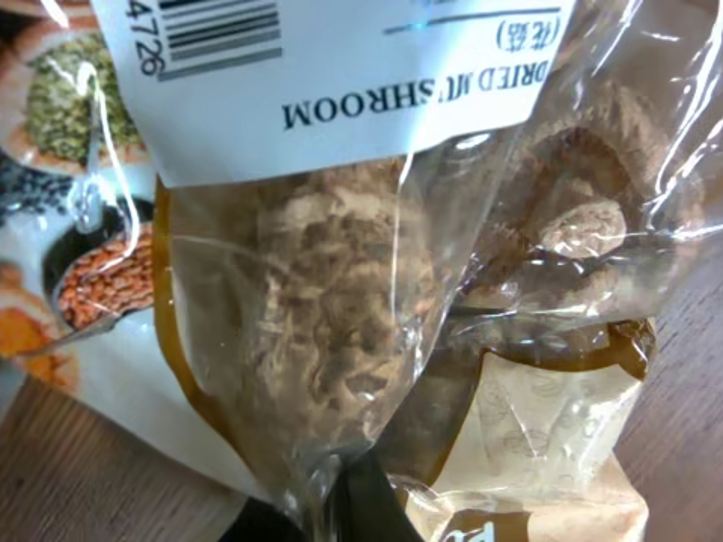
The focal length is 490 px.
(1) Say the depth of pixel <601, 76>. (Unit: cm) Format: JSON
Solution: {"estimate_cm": 10.9}
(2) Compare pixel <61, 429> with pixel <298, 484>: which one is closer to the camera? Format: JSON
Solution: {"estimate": "pixel <298, 484>"}
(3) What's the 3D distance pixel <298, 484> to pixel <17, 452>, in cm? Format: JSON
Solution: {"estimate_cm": 7.0}
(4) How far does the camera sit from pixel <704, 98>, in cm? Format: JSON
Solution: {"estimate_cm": 11.9}
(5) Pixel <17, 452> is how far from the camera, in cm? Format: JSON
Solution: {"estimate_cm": 9.7}
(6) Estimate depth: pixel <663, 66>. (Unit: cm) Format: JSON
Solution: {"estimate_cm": 11.4}
